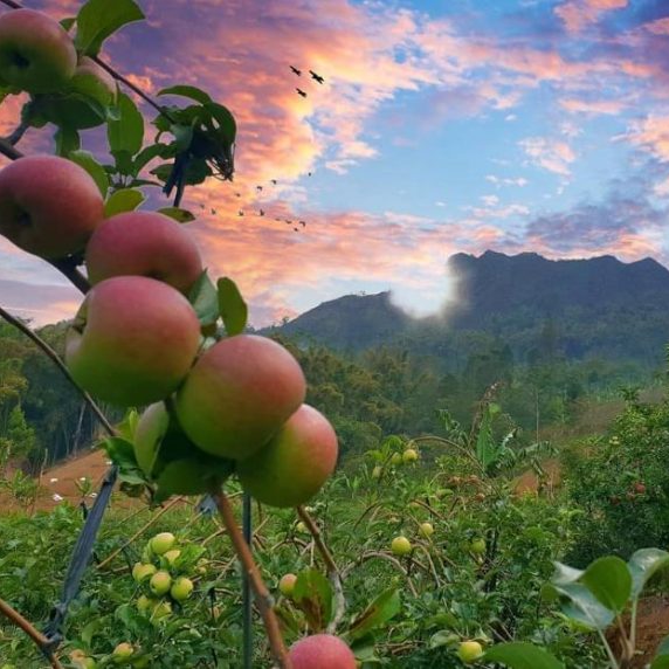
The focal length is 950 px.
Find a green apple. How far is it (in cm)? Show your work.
Pixel: (132, 340)
Edges: (75, 380), (188, 302)
Apparent span = sqrt((188 - 75)^2 + (380 - 302)^2) = 137 px
Actual span ≈ 7.6 cm
Distance = focal length * actual span / apparent span = 950 * 7.6 / 137 = 52.7 cm
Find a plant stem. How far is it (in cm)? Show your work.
Pixel: (253, 578)
Edges: (218, 489), (288, 667)
Apparent span = sqrt((288 - 218)^2 + (667 - 489)^2) = 191 px
Actual span ≈ 10.0 cm
Distance = focal length * actual span / apparent span = 950 * 10.0 / 191 = 49.7 cm
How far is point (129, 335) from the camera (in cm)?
51.9
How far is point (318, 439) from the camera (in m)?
0.585
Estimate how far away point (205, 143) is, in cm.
98.4
